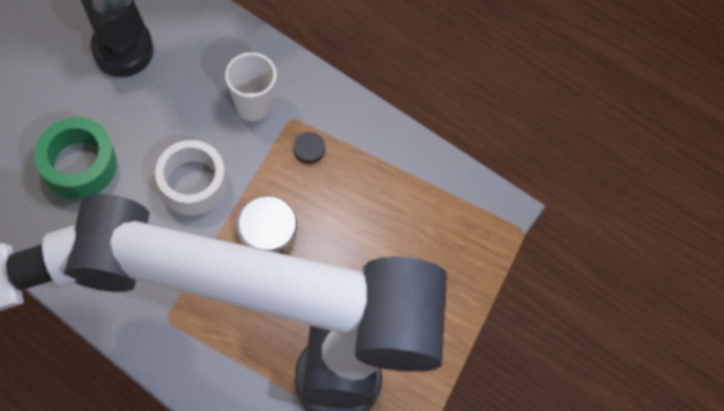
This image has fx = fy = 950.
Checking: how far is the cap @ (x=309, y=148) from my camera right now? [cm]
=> 141
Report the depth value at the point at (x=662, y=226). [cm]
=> 220
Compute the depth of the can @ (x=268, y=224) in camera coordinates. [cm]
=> 134
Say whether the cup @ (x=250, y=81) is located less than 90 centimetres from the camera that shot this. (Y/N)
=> N
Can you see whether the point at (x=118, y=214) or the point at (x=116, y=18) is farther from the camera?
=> point at (x=116, y=18)
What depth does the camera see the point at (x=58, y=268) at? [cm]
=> 112
